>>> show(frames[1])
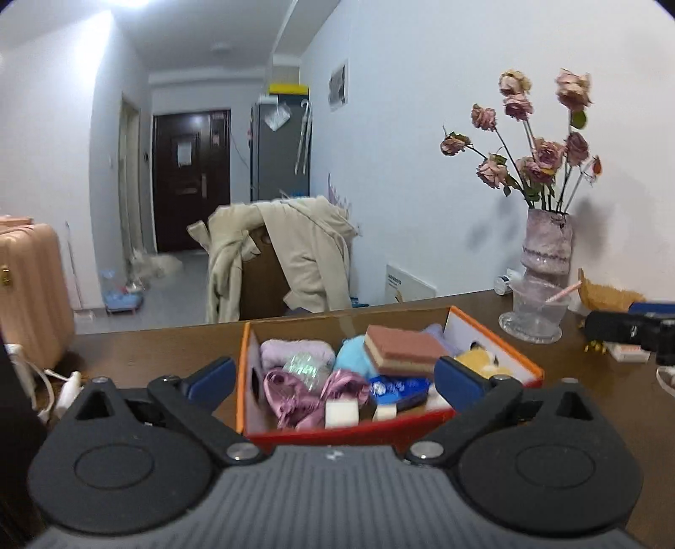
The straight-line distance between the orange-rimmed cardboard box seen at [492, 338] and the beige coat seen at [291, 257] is 0.807 m.
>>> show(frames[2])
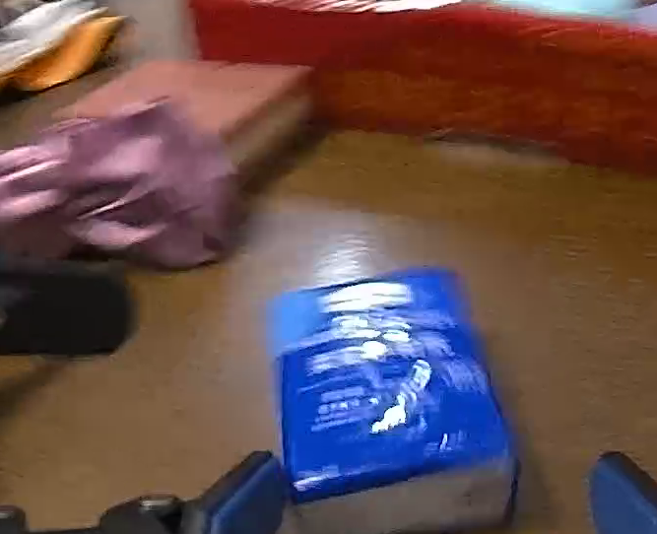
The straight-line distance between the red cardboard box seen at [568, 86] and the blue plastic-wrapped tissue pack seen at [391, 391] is 0.176 m.
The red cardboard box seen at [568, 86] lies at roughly 0.285 m from the camera.
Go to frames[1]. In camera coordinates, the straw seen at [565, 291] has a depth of 0.524 m.
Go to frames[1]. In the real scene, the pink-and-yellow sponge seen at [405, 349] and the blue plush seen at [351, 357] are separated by 0.084 m, point to point.
